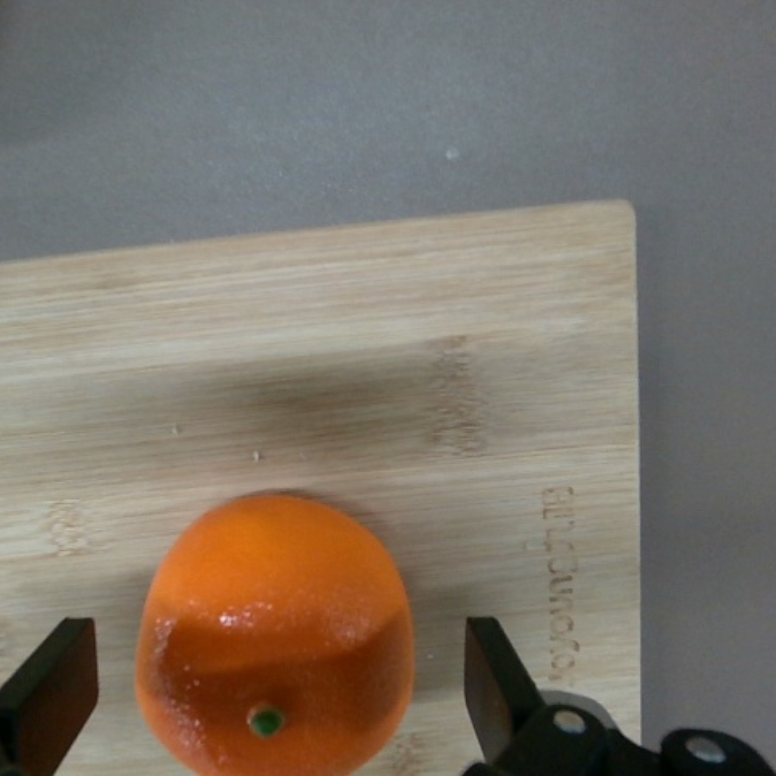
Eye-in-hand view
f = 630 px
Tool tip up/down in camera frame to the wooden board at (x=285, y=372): up
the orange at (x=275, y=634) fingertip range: 19 millimeters
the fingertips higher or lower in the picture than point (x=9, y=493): lower
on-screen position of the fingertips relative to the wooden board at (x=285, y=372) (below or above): below
